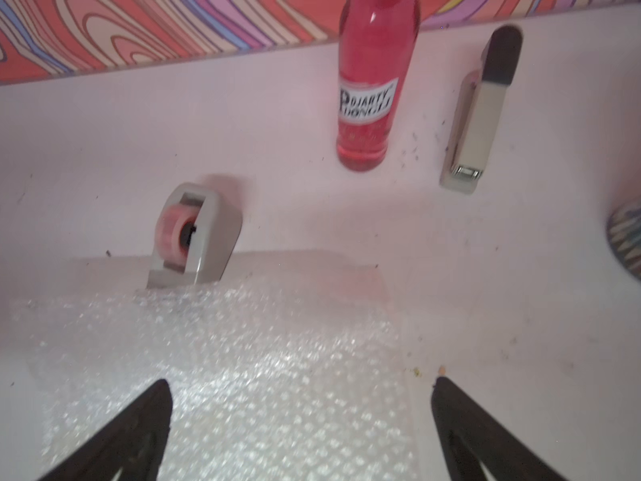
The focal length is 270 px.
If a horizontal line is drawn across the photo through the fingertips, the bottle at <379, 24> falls above it.
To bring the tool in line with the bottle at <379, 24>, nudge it right.
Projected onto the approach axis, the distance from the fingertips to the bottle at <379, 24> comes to 15.1 centimeters.
